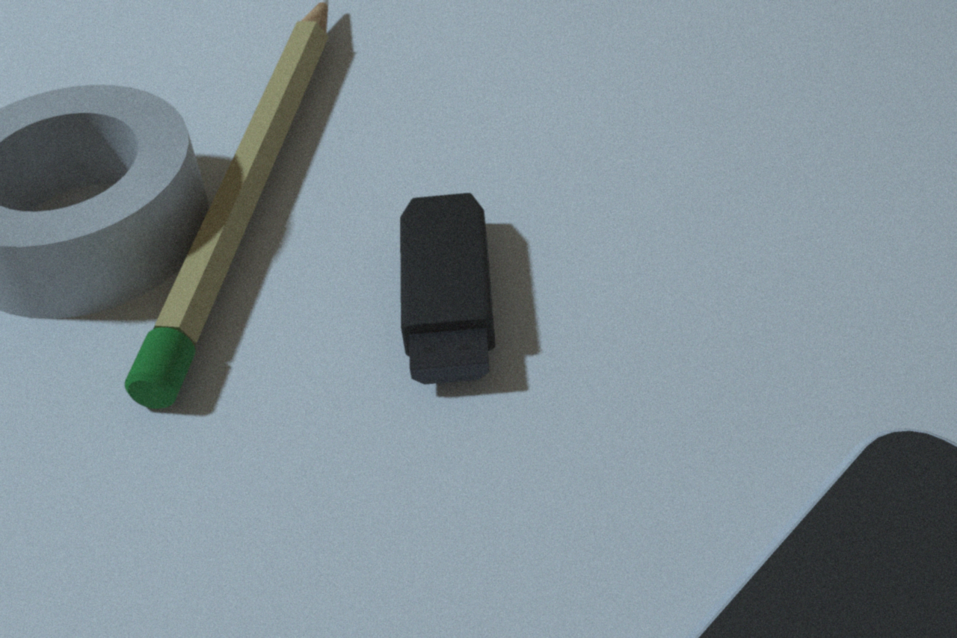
### In this image, which is closer: the pencil seen at (226, 222) or point (110, 58)? Return JSON.
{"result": "pencil seen at (226, 222)"}

### Where along the depth axis is the plug seen at (445, 289), counting from the camera? [centimetres] Return JSON.
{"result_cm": 24.4}

### how far apart the plug seen at (445, 289) and point (367, 248)
[centimetres] Return JSON.
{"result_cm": 3.1}

